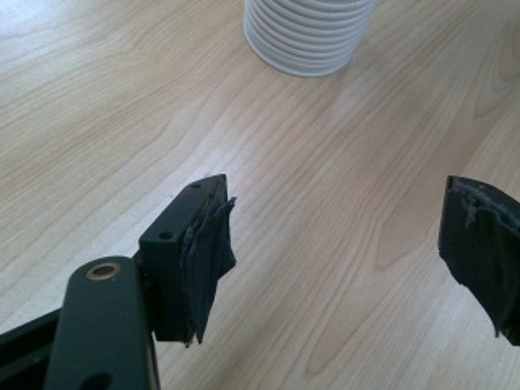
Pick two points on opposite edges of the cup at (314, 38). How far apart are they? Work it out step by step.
True size ≈ 6.6 cm
Edges: (246, 38), (359, 38)
Size in the image = 359 - 246 = 113 px
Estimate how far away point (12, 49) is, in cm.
17.9
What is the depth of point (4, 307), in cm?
13.6
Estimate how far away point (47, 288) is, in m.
0.142
